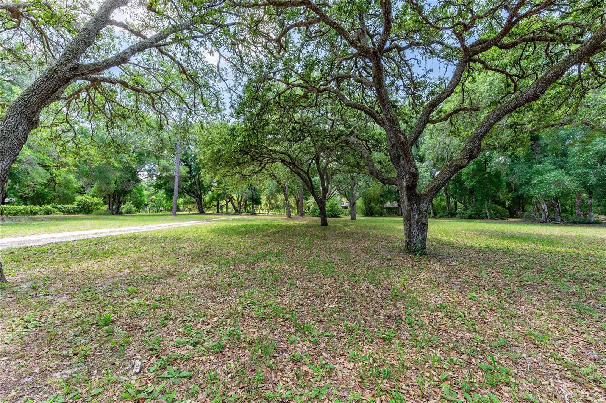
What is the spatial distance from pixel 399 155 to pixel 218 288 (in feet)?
21.2

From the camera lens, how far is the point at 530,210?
24.3m

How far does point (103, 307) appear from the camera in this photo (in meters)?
3.36

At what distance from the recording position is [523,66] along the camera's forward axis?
7.81 metres

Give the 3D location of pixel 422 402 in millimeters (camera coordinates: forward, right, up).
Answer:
(1811, 1067, -1790)

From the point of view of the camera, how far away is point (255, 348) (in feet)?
8.23

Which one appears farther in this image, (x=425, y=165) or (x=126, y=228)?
(x=425, y=165)

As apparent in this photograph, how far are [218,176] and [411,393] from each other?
13104 millimetres

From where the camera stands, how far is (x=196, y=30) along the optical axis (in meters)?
5.78

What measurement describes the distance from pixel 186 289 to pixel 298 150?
411 inches

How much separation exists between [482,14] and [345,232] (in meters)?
9.77

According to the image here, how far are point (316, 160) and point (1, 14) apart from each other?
38.9 feet

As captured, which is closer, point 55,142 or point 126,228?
point 55,142

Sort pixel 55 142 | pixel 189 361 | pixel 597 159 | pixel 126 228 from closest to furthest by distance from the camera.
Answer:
pixel 189 361, pixel 55 142, pixel 126 228, pixel 597 159

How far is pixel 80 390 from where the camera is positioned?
1899mm

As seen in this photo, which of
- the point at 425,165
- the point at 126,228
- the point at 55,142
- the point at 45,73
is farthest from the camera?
the point at 425,165

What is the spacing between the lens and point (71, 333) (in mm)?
2719

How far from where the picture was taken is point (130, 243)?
307 inches

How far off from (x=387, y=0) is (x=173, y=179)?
29.3m

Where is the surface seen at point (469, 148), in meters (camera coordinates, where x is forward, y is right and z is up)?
(5.73, 4.68, 1.51)

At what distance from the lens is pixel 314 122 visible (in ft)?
34.4

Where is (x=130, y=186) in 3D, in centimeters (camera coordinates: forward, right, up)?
(2539, -2158, 184)
